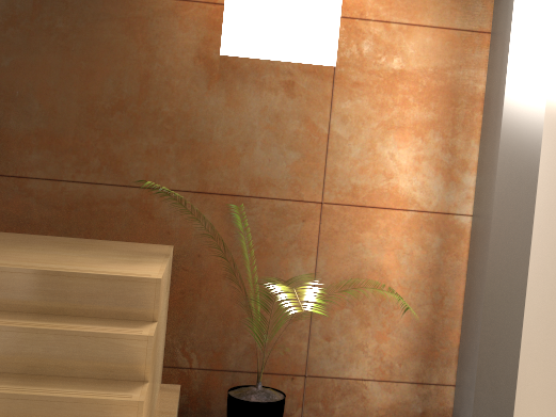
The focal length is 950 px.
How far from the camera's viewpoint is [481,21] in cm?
490

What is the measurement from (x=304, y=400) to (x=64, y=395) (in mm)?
1853

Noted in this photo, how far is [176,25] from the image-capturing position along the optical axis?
4809 mm

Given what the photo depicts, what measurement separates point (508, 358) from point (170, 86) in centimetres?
215

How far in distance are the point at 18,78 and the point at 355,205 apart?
6.01ft

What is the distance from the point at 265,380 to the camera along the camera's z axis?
197 inches

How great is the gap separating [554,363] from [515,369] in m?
0.83

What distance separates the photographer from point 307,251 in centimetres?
496

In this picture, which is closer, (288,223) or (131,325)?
(131,325)

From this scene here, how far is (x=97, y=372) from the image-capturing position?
3.69 meters

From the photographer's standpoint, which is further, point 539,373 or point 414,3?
point 414,3

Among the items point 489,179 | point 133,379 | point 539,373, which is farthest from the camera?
point 489,179

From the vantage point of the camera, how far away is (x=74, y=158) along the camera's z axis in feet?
15.9

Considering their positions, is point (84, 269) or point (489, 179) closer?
point (84, 269)

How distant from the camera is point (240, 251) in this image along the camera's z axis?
16.2ft

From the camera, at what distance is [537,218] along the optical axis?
11.0ft

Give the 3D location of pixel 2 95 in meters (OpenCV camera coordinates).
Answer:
(-1.38, -0.57, 4.79)

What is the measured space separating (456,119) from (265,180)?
1056 mm

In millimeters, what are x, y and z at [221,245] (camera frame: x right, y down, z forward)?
(-291, 192, 4929)

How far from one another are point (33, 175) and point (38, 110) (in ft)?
1.08

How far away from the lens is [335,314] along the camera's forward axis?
16.4ft

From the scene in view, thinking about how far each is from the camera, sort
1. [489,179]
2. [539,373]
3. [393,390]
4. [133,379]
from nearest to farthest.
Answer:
[539,373]
[133,379]
[489,179]
[393,390]

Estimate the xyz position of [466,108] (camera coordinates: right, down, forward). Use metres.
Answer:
(1.00, -0.53, 4.94)
